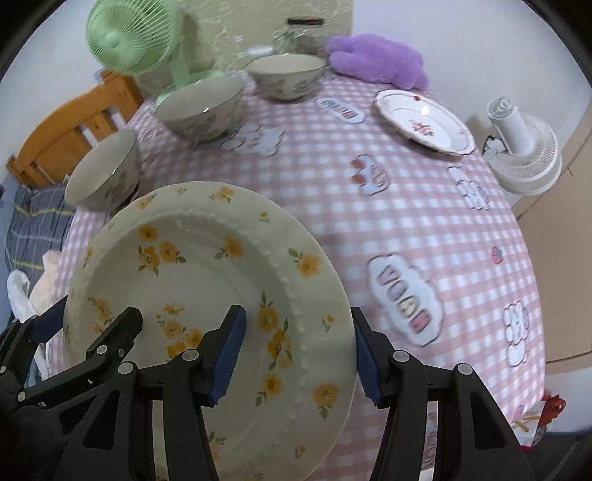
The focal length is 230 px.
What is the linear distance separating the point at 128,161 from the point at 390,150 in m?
0.32

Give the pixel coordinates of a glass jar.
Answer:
(303,33)

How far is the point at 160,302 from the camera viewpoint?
13.3 cm

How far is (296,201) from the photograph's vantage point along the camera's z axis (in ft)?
0.75

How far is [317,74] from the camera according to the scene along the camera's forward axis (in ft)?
0.84

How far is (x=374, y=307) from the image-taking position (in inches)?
7.22

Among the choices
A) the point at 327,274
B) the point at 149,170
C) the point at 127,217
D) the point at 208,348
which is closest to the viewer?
the point at 208,348

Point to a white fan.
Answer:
(525, 155)

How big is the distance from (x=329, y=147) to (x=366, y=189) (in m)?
0.08

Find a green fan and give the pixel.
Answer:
(136, 37)

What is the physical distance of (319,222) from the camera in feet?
0.72

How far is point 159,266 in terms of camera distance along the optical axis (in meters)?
0.14

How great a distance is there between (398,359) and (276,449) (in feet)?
0.23

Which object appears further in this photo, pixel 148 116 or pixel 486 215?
pixel 148 116

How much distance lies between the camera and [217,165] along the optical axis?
0.26 m

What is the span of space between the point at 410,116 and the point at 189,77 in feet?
1.45

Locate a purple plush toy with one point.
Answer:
(381, 59)

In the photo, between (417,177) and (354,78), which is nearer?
(417,177)

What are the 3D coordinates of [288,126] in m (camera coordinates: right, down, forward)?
(-0.008, -0.178, 0.285)

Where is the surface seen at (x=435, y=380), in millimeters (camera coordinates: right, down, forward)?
(52, 47, 63)

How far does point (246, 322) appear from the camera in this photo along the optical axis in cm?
11.7
